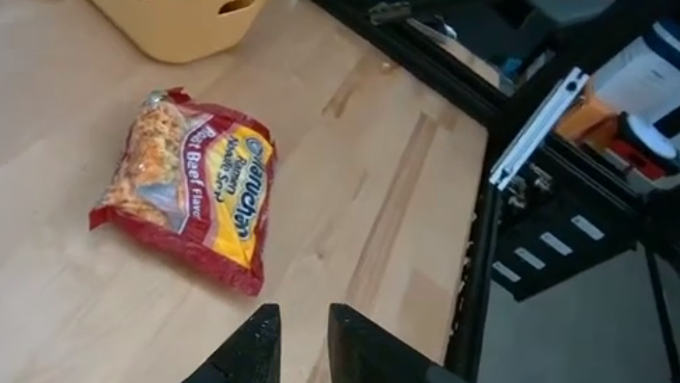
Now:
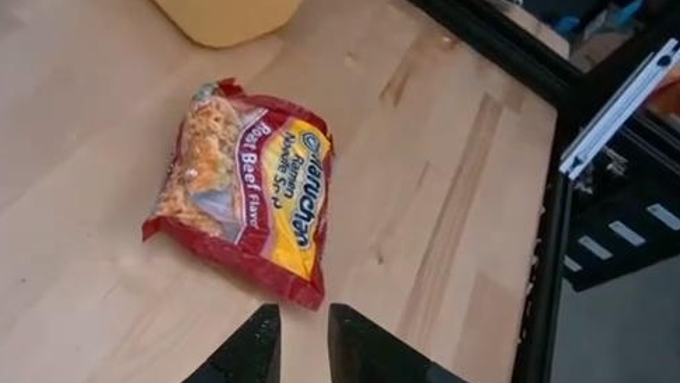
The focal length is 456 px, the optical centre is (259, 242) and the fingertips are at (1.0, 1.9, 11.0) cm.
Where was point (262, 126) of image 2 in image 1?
[208, 130]
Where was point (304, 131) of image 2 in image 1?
[248, 136]
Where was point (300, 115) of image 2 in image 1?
[245, 122]
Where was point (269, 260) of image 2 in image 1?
[210, 248]
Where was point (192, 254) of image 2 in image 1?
[138, 242]
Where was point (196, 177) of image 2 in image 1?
[143, 171]
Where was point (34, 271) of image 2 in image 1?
out of view
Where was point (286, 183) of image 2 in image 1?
[229, 180]
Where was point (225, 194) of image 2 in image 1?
[169, 187]
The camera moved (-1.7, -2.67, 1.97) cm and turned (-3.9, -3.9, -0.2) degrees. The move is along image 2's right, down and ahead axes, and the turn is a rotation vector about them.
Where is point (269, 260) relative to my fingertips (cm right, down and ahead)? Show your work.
In image 1: (210, 248)
Lens distortion: small
Corrected for the turn = (210, 248) rotated by (3.9, 3.9, 0.2) degrees = (241, 217)
Disparity in y = 217 - 260 = -43 px
Pixels from centre = 217 - 242 = -25 px
Depth = (focal length · move down - pixels from centre · move ahead) / disparity = (456 · (-2.67) - (-25) · 1.97) / (-43) = (-1217.52 - (-49.25)) / (-43) = -1168.27 / (-43) = 27.2 cm
Right of the camera = (x - centre x) · depth / focal length = (269 - 259) · 27.2 / 456 = 0.6 cm
Down from the camera = (y - centre y) · depth / focal length = (260 - 242) · 27.2 / 456 = 1.1 cm
Offset = (right, down, depth) - fingertips = (0.6, 1.1, 27.2) - (1.0, 1.9, 11.0) = (-0.4, -0.8, 16.2) cm
Would closing now pinch that exact spot? no
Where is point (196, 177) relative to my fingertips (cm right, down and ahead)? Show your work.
In image 1: (143, 171)
Lens distortion: small
Corrected for the turn = (143, 171) rotated by (3.9, 3.9, 0.2) degrees = (175, 140)
Disparity in y = 140 - 177 = -37 px
Pixels from centre = 140 - 242 = -102 px
Depth = (focal length · move down - pixels from centre · move ahead) / disparity = (456 · (-2.67) - (-102) · 1.97) / (-37) = (-1217.52 - (-200.94)) / (-37) = -1016.58 / (-37) = 27.5 cm
Right of the camera = (x - centre x) · depth / focal length = (196 - 259) · 27.5 / 456 = -3.8 cm
Down from the camera = (y - centre y) · depth / focal length = (177 - 242) · 27.5 / 456 = -3.9 cm
Offset = (right, down, depth) - fingertips = (-3.8, -3.9, 27.5) - (1.0, 1.9, 11.0) = (-4.8, -5.8, 16.5) cm
Would closing now pinch that exact spot? no
